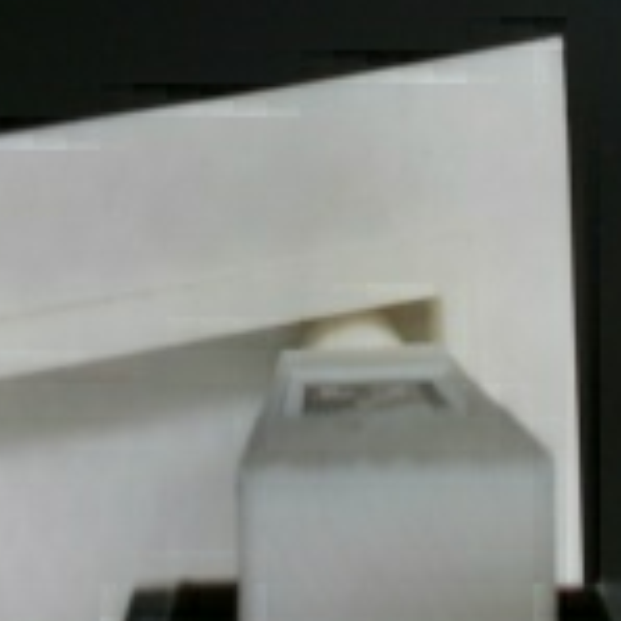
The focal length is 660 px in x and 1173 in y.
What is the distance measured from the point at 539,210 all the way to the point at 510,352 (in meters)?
0.017

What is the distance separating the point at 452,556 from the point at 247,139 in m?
0.076

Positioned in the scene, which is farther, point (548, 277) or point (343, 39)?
point (343, 39)

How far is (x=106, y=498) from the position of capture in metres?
0.161

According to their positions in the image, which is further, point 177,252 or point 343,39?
point 343,39

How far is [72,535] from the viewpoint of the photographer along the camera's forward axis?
0.531 feet

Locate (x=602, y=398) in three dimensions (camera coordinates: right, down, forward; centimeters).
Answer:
(7.3, 1.2, 16.2)

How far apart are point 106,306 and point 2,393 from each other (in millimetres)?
45

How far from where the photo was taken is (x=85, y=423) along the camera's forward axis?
0.523 feet

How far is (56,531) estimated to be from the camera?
0.531 ft

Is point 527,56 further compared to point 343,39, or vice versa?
point 343,39

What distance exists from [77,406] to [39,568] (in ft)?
0.080

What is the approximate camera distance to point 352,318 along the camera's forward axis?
135mm

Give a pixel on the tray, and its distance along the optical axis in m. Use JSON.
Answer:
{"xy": [118, 256], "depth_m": 0.130}

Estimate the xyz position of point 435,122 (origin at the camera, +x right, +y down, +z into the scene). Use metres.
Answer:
(0.025, -0.021, 0.128)

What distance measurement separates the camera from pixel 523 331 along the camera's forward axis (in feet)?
0.430

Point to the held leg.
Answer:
[398, 506]

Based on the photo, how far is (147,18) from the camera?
15.4 centimetres

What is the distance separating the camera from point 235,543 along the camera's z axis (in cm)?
16.1
